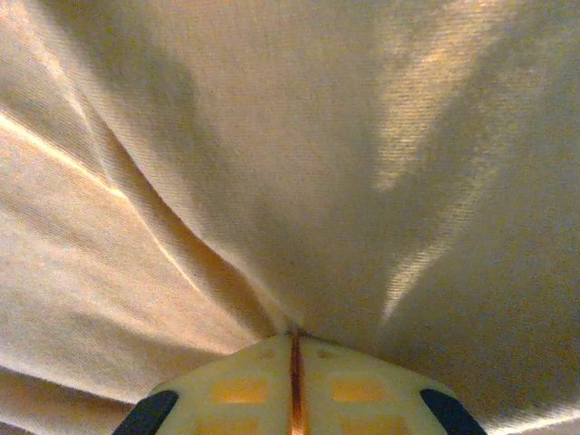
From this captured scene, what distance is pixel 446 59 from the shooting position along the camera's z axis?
61 millimetres

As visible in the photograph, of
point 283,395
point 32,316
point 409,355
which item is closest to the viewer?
point 283,395

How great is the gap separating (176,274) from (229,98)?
0.048 metres

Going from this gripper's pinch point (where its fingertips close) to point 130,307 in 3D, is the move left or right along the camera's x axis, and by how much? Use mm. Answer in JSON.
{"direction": "left", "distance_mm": 48}

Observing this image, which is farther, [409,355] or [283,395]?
[409,355]

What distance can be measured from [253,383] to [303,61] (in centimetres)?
6.3

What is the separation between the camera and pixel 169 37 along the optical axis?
0.070m

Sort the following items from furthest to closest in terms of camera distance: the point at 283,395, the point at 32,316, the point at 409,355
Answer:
the point at 32,316, the point at 409,355, the point at 283,395

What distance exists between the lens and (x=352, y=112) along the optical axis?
0.068 meters

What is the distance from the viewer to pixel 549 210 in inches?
2.57

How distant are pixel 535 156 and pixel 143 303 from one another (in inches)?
3.90

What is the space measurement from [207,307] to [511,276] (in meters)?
0.072

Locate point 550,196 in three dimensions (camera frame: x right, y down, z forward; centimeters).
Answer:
(4.8, -0.5, 6.4)

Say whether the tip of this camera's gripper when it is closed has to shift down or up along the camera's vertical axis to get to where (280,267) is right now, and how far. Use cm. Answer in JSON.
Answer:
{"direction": "up", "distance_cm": 2.4}

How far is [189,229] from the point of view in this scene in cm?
8.5

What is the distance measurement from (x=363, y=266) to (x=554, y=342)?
4.1 cm

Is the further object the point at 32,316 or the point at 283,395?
the point at 32,316

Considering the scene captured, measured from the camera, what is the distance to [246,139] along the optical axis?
75 mm

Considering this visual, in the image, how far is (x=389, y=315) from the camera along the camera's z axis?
0.266 feet

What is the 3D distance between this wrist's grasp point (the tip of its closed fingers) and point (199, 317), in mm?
28

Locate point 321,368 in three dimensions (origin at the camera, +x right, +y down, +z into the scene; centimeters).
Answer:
(0.6, 3.0, 7.2)

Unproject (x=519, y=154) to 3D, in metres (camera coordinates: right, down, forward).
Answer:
(0.041, -0.012, 0.064)

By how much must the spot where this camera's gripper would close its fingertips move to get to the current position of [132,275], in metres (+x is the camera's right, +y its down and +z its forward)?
(-0.045, -0.020, 0.005)

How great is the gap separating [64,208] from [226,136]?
0.180 feet

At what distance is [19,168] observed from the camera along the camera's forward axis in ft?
0.312

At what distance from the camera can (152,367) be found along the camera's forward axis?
10.9cm
